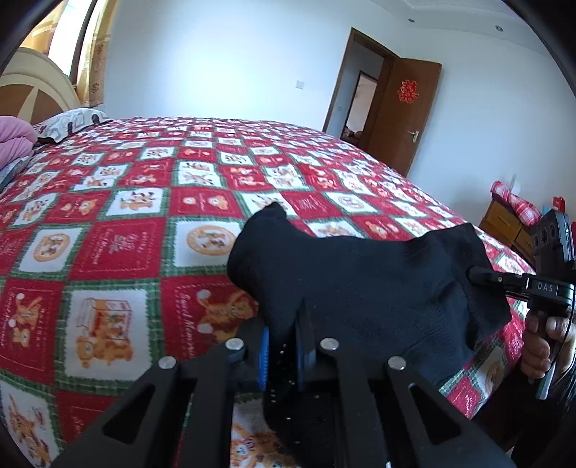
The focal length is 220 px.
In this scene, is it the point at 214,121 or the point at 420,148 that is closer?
the point at 214,121

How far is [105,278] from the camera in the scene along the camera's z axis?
142 mm

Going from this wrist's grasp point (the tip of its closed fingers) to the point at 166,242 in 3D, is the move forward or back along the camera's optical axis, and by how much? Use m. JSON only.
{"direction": "forward", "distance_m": 0.066}

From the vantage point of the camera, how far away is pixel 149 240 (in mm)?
192

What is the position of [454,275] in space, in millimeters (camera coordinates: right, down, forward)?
(168, 30, 166)

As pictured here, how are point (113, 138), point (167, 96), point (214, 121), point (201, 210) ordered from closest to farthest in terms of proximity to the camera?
1. point (201, 210)
2. point (113, 138)
3. point (214, 121)
4. point (167, 96)

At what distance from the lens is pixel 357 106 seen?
3.700m

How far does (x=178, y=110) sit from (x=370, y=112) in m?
2.506

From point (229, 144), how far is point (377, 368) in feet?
2.180

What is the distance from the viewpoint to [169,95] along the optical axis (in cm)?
150.9

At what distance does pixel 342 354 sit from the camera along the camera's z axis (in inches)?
2.77

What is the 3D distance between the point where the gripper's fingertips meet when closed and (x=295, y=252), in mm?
32

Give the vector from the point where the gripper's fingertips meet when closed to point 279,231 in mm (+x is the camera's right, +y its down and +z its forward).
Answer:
(-1, -44, 13)

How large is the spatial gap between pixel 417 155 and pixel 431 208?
85.00 inches

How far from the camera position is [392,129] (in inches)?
90.04

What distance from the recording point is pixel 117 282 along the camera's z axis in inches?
5.68

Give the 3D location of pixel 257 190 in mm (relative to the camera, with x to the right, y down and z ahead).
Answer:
(-41, -93, 364)

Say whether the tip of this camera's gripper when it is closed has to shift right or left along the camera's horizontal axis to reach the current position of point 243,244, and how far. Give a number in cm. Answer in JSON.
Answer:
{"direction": "left", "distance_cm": 2.4}

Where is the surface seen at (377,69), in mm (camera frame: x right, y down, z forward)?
(2026, -3729, 3239)

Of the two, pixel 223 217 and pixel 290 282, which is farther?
pixel 223 217

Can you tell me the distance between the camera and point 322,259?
0.140 meters

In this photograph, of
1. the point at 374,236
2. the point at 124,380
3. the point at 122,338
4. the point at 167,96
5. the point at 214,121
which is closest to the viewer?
the point at 124,380

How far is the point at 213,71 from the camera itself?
1.538m

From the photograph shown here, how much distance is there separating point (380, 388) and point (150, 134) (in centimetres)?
82.2

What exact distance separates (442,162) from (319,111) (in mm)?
1530

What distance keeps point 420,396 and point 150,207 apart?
11.75 inches

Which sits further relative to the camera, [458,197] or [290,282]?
[458,197]
